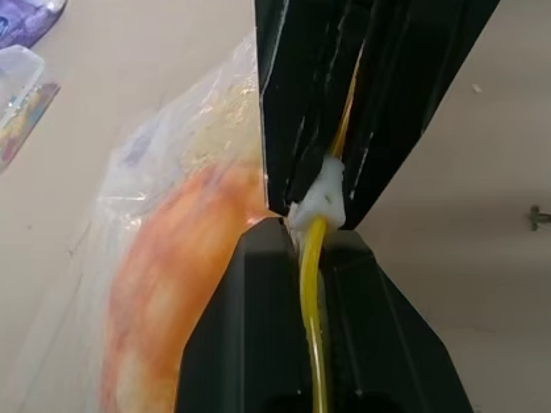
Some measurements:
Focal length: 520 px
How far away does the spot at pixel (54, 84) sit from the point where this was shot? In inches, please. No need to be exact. Around 15 inches.
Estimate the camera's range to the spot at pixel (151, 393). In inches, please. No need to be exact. That's 5 inches.
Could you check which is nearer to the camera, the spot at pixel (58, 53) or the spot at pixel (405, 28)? The spot at pixel (405, 28) is the nearer one.
